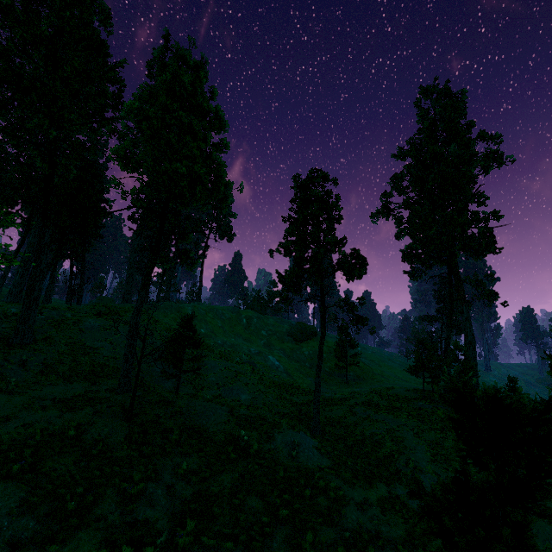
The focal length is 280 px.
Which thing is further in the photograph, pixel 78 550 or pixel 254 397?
pixel 254 397

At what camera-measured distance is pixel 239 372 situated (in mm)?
31250

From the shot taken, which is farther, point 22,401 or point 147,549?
point 22,401

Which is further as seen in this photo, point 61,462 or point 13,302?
point 13,302

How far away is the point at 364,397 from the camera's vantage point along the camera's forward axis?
3125 cm

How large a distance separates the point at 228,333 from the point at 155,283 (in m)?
42.1

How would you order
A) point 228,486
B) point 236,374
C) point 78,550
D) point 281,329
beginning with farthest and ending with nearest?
1. point 281,329
2. point 236,374
3. point 228,486
4. point 78,550

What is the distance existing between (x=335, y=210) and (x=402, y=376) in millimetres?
39423

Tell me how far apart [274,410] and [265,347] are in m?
21.1

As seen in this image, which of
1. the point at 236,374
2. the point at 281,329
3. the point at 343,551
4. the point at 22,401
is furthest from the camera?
the point at 281,329

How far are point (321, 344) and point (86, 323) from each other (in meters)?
21.9

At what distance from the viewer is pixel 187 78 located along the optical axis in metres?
17.4

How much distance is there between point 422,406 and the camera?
85.0ft

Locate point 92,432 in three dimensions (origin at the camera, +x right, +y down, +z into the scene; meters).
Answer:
(-7.22, 6.16, 10.87)

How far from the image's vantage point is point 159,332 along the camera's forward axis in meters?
30.4

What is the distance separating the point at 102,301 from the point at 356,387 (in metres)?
64.7

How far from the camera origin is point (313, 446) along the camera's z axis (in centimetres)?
1524

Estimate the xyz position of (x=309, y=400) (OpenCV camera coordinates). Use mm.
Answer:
(3914, 14690, 32531)

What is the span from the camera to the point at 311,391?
36.3 meters

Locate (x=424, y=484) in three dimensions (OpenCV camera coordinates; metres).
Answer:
(8.93, 12.50, 16.56)

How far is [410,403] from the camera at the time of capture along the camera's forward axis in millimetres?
26891

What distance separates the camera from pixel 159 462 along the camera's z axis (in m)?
10.1

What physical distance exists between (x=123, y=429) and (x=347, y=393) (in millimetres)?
29911
